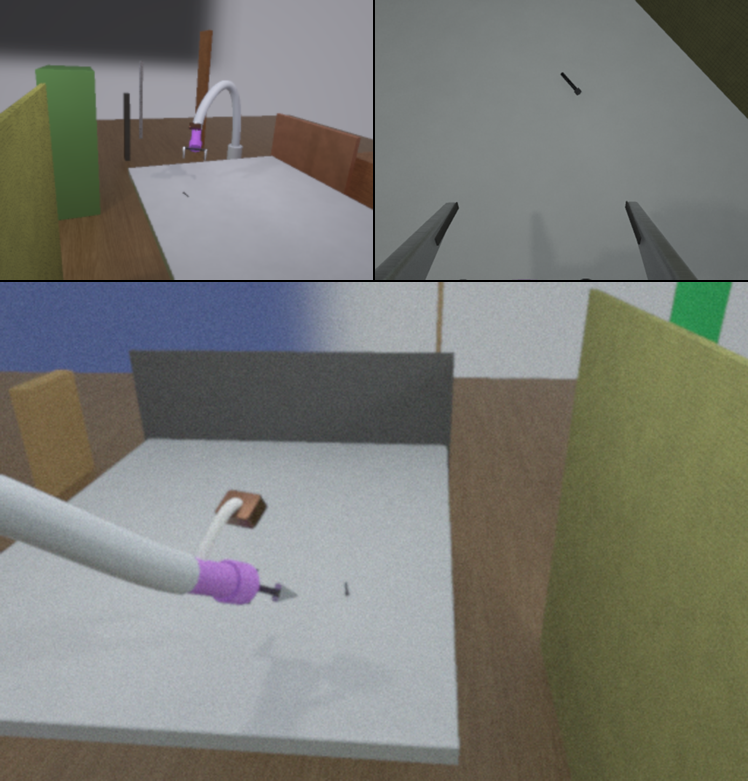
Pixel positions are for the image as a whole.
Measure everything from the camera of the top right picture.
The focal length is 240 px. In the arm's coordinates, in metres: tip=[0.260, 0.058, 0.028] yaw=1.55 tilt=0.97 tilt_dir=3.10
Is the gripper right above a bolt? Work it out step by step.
Bolt: at (576, 90)
Spot straight below the gripper: (544, 232)
Gap right in the image ≈ 0.033 m
Gap up in the image ≈ 0.159 m
Image right, in the arm's axes = (cos(yaw), sin(yaw)) = (cos(1.55), sin(1.55)) = (0.021, 1.000)
Image up, in the arm's axes = (-sin(yaw), cos(yaw)) = (-1.000, 0.021)
Move = gap right · image right + gap up · image up = 0.033 · (0.021, 1.000) + 0.159 · (-1.000, 0.021) = (-0.158, 0.036) m
Goal = tip + move = (0.260, 0.058) + (-0.158, 0.036) = (0.102, 0.094) m
Distance to move = √((-0.158)² + 0.036²) = 0.162 m
Lined up (within 0.02 m)? 0.162 ≥ 0.02, so no
